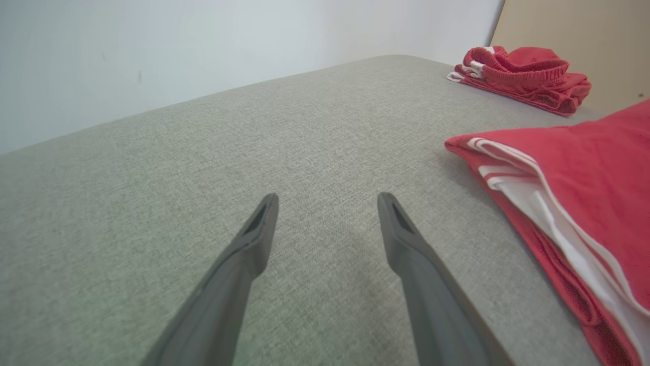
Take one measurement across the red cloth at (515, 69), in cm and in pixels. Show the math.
Physical size ≈ 15.3 cm
Endpoints: (467, 53), (588, 93)
Size in pixels = √((588 − 467)² + (93 − 53)²) = 127 px
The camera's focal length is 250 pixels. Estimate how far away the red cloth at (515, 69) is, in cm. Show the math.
Depth = focal length × physical size ÷ size in pixels = 250 × 15.3 ÷ 127 = 30.1 cm
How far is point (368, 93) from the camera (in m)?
0.291
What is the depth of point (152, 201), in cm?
15.0
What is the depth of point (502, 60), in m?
0.307
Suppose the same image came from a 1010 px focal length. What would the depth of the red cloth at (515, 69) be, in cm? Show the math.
Depth = focal length × physical size ÷ size in pixels = 1010 × 15.3 ÷ 127 = 121.7 cm
